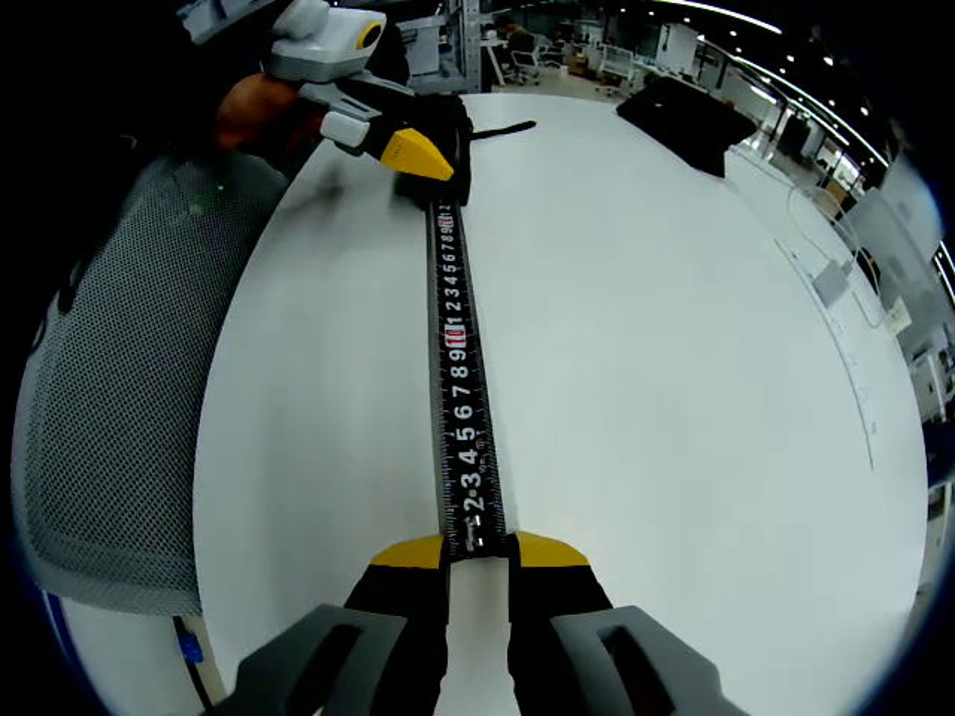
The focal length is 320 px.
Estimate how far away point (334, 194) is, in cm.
25.1
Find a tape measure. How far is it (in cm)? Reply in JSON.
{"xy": [472, 507], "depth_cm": 11.0}
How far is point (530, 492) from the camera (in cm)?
13.6
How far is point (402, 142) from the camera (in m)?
0.157
